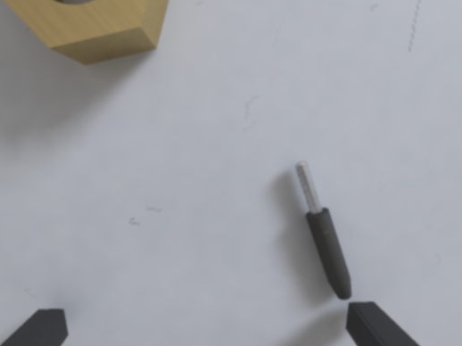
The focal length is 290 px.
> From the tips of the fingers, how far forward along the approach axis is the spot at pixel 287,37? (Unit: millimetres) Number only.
5
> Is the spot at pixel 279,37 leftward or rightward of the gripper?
right
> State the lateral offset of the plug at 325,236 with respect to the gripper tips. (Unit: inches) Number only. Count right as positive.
1.5
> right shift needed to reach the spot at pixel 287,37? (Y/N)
Y
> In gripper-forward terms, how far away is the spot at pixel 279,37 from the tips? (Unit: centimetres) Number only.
0.5
